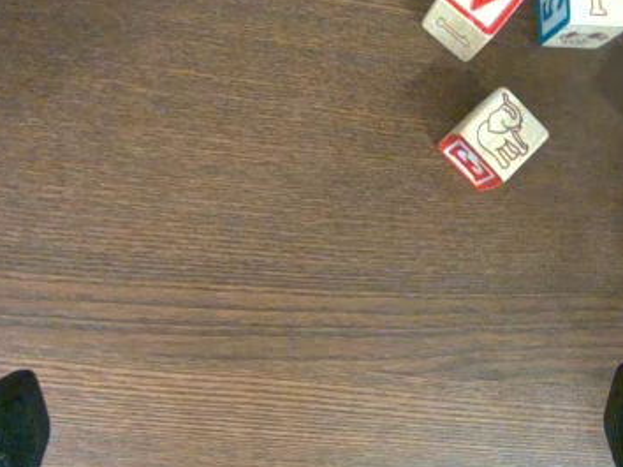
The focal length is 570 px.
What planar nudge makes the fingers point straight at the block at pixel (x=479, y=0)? Right by 6.6 cm; up by 3.9 cm.
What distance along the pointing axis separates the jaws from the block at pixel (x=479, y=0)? Approx. 19.4 cm.
